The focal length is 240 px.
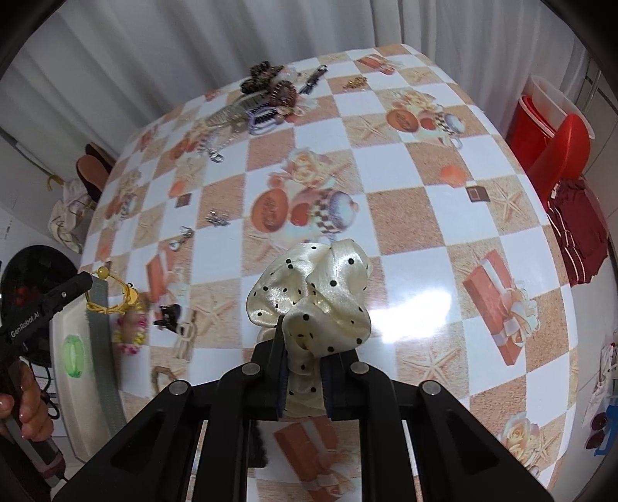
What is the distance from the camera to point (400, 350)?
0.549ft

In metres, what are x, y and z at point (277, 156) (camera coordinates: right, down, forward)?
(-0.030, -0.130, 0.266)

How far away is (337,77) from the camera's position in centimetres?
31.1

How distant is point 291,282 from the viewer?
0.11 m

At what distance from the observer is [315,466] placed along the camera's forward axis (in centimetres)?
14.6

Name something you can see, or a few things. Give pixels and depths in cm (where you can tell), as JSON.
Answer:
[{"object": "thin gold bracelet", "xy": [112, 297]}, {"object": "flower bracelet", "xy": [131, 332]}, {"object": "small black clip", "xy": [168, 313], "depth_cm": 21.4}]

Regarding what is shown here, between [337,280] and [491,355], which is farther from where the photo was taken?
[491,355]

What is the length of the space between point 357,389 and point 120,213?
1.460 ft

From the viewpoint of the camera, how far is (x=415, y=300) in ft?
0.58

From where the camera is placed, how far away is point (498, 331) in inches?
5.76

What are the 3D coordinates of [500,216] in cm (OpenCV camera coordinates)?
(19.8, -4.8, 17.4)

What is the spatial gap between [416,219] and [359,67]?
0.33 m

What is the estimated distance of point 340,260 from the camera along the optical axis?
93mm

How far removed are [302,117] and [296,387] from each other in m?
0.32

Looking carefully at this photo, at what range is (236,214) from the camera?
0.25 metres

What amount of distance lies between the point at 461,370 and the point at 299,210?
0.688 ft

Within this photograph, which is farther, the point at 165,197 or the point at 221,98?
the point at 221,98

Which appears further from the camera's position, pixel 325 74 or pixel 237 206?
pixel 325 74
